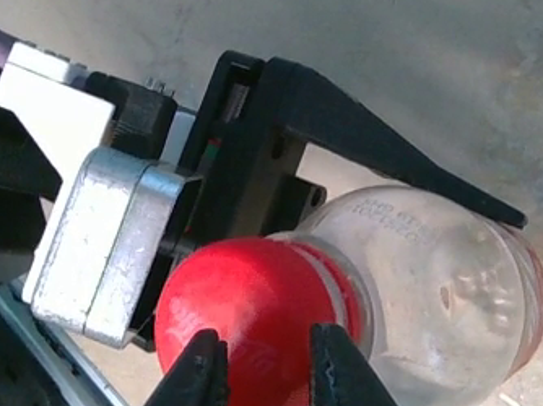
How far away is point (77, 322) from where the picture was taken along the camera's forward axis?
5.58 inches

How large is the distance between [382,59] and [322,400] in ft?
0.986

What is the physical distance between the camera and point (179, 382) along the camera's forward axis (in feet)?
0.249

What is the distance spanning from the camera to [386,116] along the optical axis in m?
0.354

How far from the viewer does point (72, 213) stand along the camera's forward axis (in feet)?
0.463

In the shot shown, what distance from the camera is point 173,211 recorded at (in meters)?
0.140

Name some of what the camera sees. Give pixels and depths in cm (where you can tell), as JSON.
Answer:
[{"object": "bright red cap", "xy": [244, 317], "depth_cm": 10.1}, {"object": "small clear bottle", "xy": [456, 302]}]

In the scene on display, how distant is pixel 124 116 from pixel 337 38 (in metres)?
0.245

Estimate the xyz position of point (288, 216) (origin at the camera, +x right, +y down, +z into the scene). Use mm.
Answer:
(6, 5, 225)

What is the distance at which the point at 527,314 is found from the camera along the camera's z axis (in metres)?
0.189

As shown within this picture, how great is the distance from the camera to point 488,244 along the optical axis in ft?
0.580

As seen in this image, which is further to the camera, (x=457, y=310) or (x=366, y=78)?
(x=366, y=78)

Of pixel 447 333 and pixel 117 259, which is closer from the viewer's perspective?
pixel 117 259

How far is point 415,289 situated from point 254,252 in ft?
0.233

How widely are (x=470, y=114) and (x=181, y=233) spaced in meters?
0.228

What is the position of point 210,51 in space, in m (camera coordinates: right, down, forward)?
(-0.041, -0.101, 0.418)

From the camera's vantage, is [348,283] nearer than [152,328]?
Yes

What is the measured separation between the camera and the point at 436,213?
173mm
